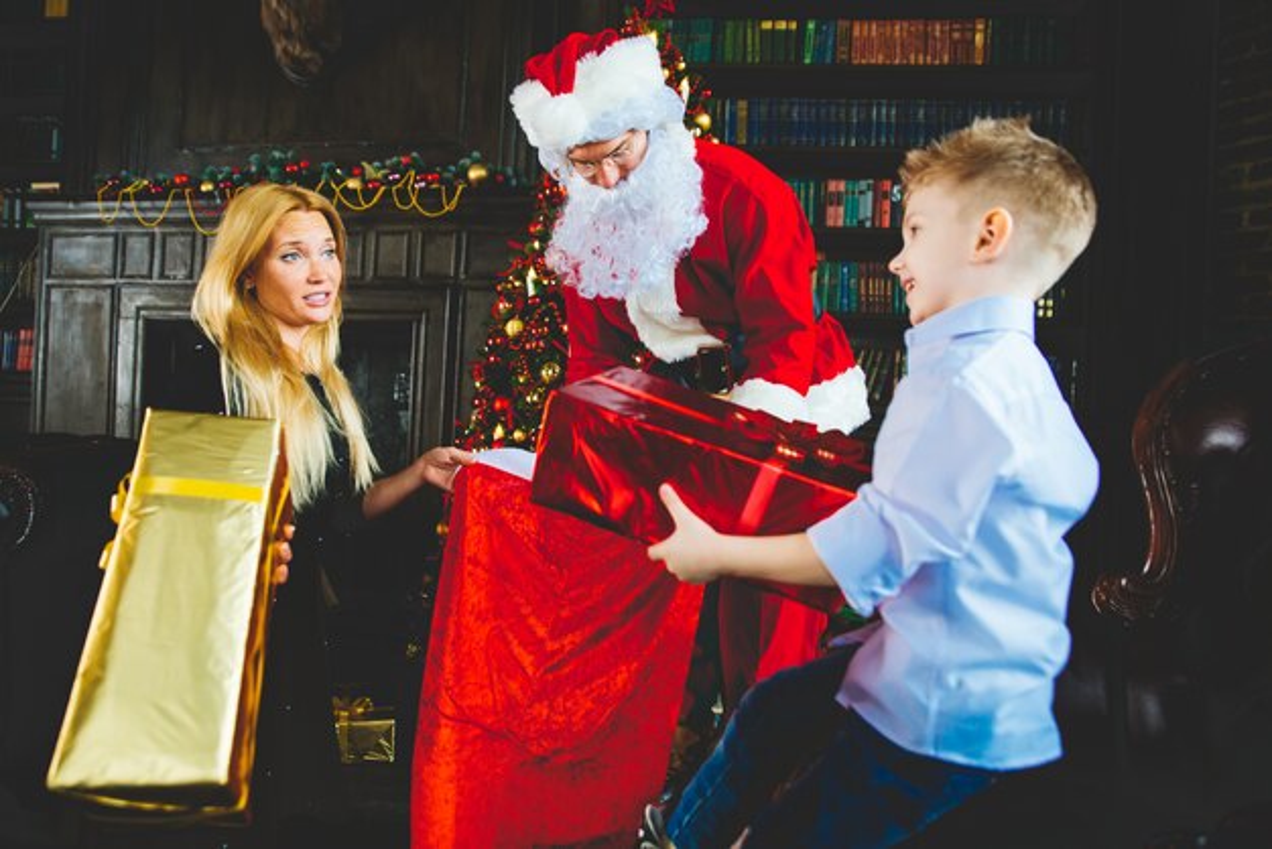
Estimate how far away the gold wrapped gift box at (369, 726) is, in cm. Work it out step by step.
Edge pixels: (365, 697), (365, 763)
True size ≈ 17.5 cm
Apparent size = 763 - 697 = 66 px
Focal length ≈ 1030 px
Depth = focal length · true size / apparent size = 1030 · 17.5 / 66 = 273.1 cm
